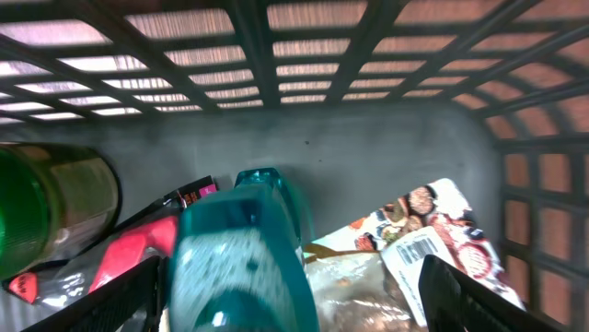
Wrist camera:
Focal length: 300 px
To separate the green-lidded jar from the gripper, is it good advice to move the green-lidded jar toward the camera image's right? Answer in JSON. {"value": "no"}
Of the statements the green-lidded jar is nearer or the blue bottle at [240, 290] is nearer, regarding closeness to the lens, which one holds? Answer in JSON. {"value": "the blue bottle is nearer"}
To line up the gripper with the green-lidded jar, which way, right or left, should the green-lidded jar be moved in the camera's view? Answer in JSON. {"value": "right"}
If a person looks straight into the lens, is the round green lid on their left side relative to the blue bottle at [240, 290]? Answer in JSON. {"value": "no"}
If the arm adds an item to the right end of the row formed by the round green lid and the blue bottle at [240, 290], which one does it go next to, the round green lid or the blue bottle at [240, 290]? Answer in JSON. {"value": "the blue bottle"}
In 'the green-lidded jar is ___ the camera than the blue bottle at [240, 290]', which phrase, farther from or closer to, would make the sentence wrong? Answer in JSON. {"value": "closer to"}
